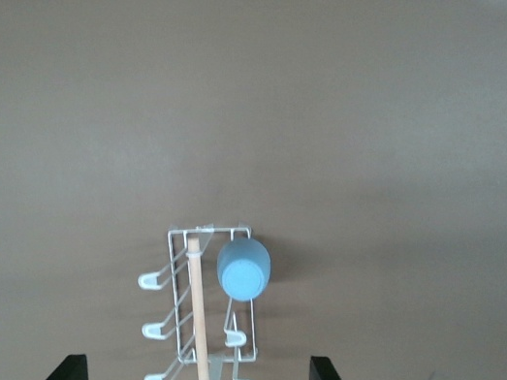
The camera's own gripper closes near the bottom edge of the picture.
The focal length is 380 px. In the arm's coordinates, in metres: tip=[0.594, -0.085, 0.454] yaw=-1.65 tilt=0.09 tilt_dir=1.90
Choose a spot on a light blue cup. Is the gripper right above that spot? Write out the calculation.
Light blue cup: pixel (243, 261)
Where the gripper would land: (234, 256)
Gap right in the image ≈ 0.011 m
Gap up in the image ≈ -0.004 m
Image right, in the arm's axes = (cos(yaw), sin(yaw)) = (cos(-1.65), sin(-1.65)) = (-0.079, -0.997)
Image up, in the arm's axes = (-sin(yaw), cos(yaw)) = (0.997, -0.079)
Move = gap right · image right + gap up · image up = 0.011 · (-0.079, -0.997) + (-0.004) · (0.997, -0.079) = (-0.005, -0.011) m
Goal = tip + move = (0.594, -0.085) + (-0.005, -0.011) = (0.589, -0.096) m
Distance to move = √((-0.005)² + (-0.011)²) = 0.012 m
Lined up (within 0.02 m)? 0.012 < 0.02, so yes
